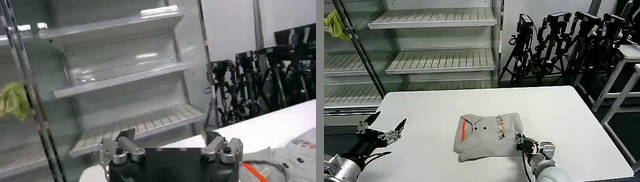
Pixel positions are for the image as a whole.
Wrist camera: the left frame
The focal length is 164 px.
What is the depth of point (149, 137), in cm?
140.4
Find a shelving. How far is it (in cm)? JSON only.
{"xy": [113, 79], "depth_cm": 97.6}
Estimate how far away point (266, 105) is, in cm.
150.3
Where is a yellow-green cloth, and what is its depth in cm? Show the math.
Pixel: (14, 100)
Edges: (14, 82), (14, 114)
Apparent size = 114 - 82 = 32 px
Actual size: about 17.2 cm
Distance = focal length * actual size / apparent size = 164 * 17.2 / 32 = 88.1 cm
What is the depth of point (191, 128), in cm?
147.8
